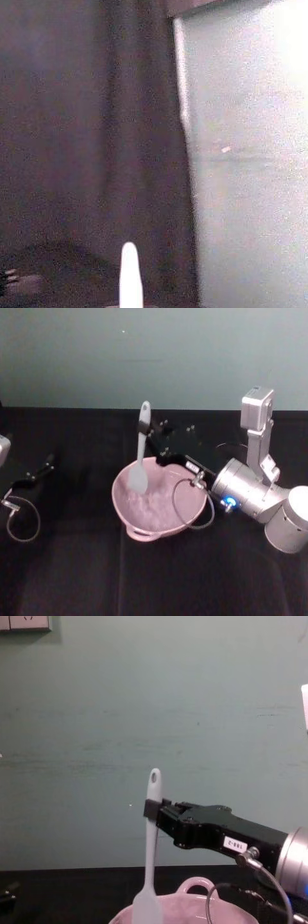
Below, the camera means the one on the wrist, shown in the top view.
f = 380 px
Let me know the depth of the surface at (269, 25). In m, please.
0.73 metres
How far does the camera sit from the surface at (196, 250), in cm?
92 centimetres
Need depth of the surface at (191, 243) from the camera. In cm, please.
91 centimetres
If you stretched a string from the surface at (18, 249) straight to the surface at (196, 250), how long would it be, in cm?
42 centimetres
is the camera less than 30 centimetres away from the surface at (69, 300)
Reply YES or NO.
NO
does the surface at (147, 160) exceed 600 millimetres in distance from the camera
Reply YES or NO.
YES
